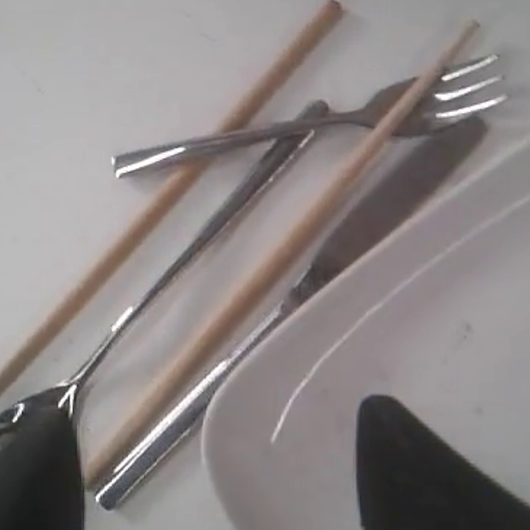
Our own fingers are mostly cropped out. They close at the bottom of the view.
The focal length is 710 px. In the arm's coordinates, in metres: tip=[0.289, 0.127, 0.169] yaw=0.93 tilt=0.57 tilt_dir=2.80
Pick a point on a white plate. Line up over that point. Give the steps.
White plate: pixel (511, 314)
Spot straight below the gripper: (273, 469)
Gap right in the image ≈ 0.090 m
Gap up in the image ≈ 0.060 m
Image right, in the arm's axes = (cos(yaw), sin(yaw)) = (cos(0.93), sin(0.93)) = (0.598, 0.802)
Image up, in the arm's axes = (-sin(yaw), cos(yaw)) = (-0.802, 0.598)
Move = gap right * image right + gap up * image up = 0.090 * (0.598, 0.802) + 0.060 * (-0.802, 0.598) = (0.006, 0.108) m
New position = tip + move = (0.289, 0.127) + (0.006, 0.108) = (0.295, 0.235) m
Length of the move = sqrt(0.006^2 + 0.108^2) = 0.108 m
Lined up before the move (within 0.02 m)? 0.108 >= 0.02, so no
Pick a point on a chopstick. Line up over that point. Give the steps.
Chopstick: pixel (172, 379)
Spot straight below the gripper: (273, 469)
Gap right in the image ≈ -0.041 m
Gap up in the image ≈ 0.035 m
Image right, in the arm's axes = (cos(yaw), sin(yaw)) = (cos(0.93), sin(0.93)) = (0.598, 0.802)
Image up, in the arm's axes = (-sin(yaw), cos(yaw)) = (-0.802, 0.598)
Move = gap right * image right + gap up * image up = -0.041 * (0.598, 0.802) + 0.035 * (-0.802, 0.598) = (-0.053, -0.012) m
New position = tip + move = (0.289, 0.127) + (-0.053, -0.012) = (0.236, 0.115) m
Length of the move = sqrt((-0.053)^2 + (-0.012)^2) = 0.054 m
Lined up before the move (within 0.02 m)? 0.054 >= 0.02, so no
